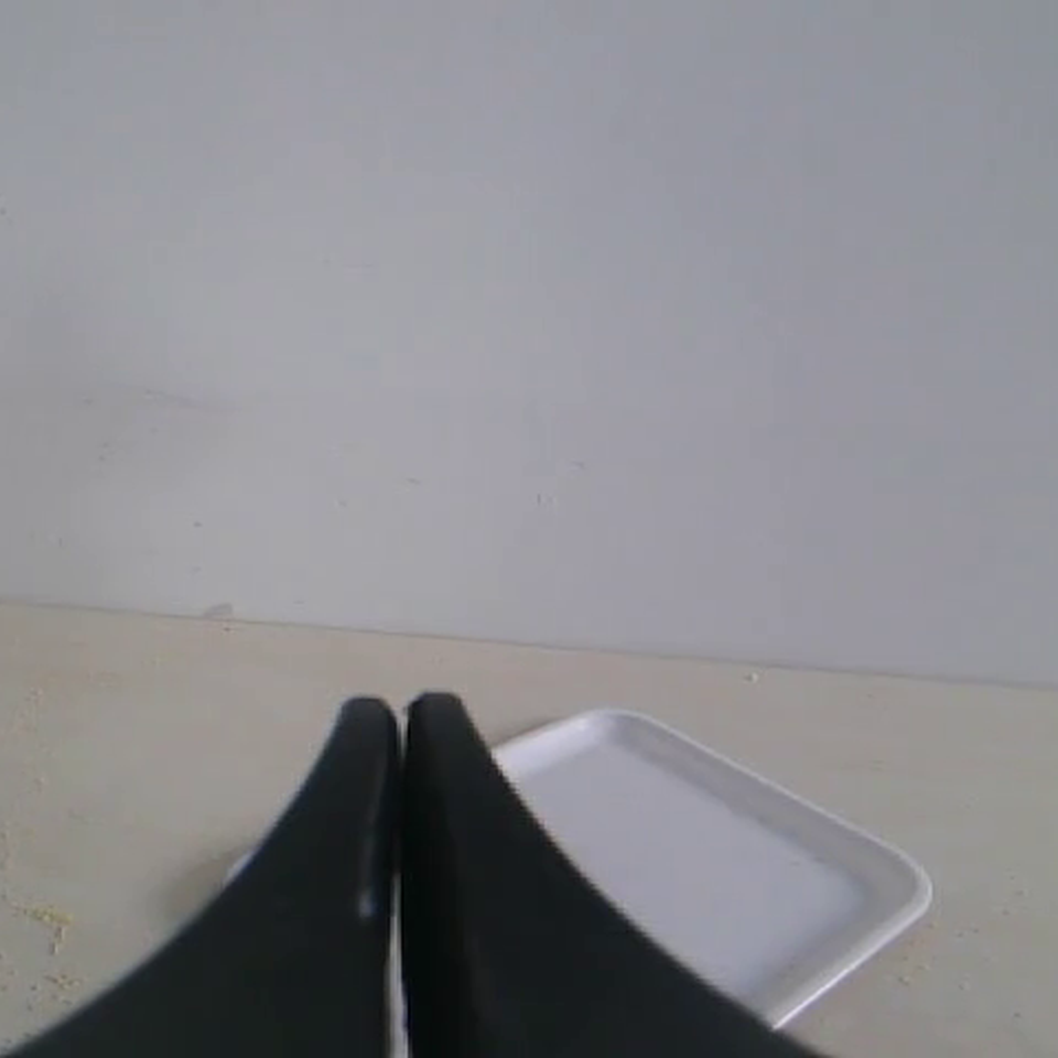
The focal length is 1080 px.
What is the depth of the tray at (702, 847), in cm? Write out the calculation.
Real size ≈ 19.6 cm
Edge pixels: (538, 727), (867, 960)
Size in pixels = √((867 − 538)² + (960 − 727)²) = 403 px
Distance from the camera = focal length × real size / size in pixels = 1080 × 19.6 / 403 = 52.5 cm
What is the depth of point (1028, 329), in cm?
60.1
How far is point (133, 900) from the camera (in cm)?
46.3
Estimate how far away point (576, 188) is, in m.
0.610
